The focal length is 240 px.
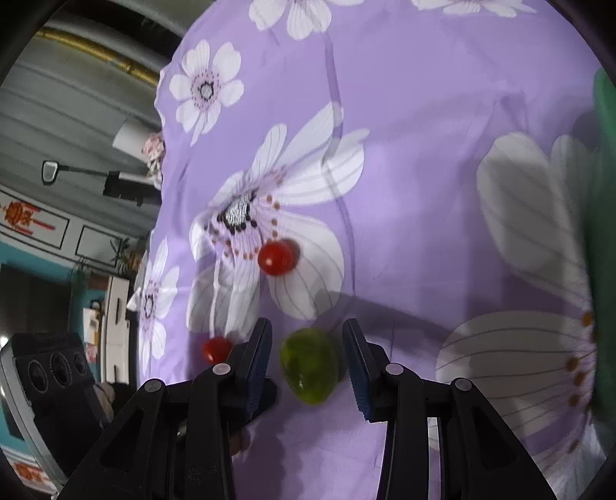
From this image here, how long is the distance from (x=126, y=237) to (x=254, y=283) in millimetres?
2379

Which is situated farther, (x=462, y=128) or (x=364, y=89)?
(x=364, y=89)

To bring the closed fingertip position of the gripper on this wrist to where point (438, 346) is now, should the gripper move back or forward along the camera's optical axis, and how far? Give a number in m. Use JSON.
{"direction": "back", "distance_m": 0.030}

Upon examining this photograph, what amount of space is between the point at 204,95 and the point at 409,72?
468 mm

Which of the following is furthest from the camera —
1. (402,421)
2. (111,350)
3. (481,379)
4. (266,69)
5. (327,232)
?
(111,350)

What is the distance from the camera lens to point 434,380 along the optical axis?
0.314 ft

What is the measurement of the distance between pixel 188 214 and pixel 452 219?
339 millimetres

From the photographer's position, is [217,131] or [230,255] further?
[217,131]

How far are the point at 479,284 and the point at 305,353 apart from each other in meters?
0.093

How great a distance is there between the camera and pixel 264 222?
18.5cm

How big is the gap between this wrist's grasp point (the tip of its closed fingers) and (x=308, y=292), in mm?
37

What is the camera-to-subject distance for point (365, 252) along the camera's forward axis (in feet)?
0.464

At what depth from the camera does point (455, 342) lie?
0.093m

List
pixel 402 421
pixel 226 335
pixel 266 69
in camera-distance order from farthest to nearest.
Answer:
1. pixel 266 69
2. pixel 226 335
3. pixel 402 421

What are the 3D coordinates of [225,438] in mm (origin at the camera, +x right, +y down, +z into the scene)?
(-23, 49, 51)

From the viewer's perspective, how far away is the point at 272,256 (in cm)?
16.7

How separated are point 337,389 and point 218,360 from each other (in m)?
0.103

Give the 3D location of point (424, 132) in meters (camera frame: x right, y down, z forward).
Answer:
(0.066, -0.074, 0.106)

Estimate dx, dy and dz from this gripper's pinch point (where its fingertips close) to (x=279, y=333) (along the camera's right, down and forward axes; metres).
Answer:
(-0.022, 0.014, 0.039)

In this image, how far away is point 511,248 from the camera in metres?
0.076

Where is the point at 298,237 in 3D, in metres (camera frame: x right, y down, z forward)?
(-0.007, -0.020, 0.174)

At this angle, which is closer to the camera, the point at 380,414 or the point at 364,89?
the point at 380,414

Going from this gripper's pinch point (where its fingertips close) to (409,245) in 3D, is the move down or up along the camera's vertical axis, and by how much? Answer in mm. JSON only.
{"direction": "up", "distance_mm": 47}

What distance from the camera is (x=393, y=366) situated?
7.8 centimetres

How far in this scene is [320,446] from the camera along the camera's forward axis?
0.392ft

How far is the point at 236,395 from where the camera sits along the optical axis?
70 mm

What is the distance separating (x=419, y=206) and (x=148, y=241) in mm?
2407
